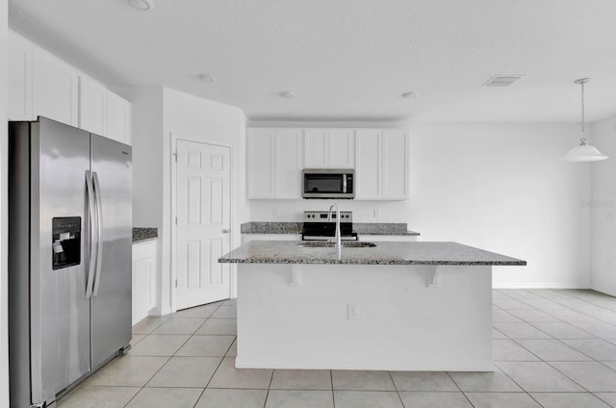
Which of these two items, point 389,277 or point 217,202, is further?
point 217,202

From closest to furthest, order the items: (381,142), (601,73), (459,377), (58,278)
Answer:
(58,278) < (459,377) < (601,73) < (381,142)

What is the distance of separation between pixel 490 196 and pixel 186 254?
4341mm

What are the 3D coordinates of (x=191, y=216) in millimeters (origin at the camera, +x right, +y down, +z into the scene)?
(-1350, 150, 3895)

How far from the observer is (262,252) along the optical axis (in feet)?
8.01

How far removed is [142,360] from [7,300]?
45.2 inches

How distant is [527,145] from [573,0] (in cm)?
342

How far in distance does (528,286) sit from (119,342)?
5.32 meters

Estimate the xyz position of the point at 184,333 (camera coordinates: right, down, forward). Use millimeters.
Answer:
(-1164, 1218, 3176)

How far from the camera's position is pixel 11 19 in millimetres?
2330

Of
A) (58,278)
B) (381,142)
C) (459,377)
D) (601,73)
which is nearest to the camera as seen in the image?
(58,278)

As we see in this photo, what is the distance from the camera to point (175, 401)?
209 centimetres

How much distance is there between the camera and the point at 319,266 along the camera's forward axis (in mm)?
2496

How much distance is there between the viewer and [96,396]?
83.9 inches

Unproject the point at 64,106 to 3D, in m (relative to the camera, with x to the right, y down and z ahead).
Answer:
(-2.00, -0.80, 2.76)

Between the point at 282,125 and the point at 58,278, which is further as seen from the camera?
the point at 282,125

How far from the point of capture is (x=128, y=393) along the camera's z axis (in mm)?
2178

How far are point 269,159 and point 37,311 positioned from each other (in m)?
3.28

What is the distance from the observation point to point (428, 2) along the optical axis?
2098 mm

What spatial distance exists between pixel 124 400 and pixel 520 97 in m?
4.70

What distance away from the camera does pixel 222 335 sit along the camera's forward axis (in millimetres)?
3125

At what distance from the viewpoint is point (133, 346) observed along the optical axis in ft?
9.45

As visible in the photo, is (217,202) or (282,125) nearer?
(217,202)
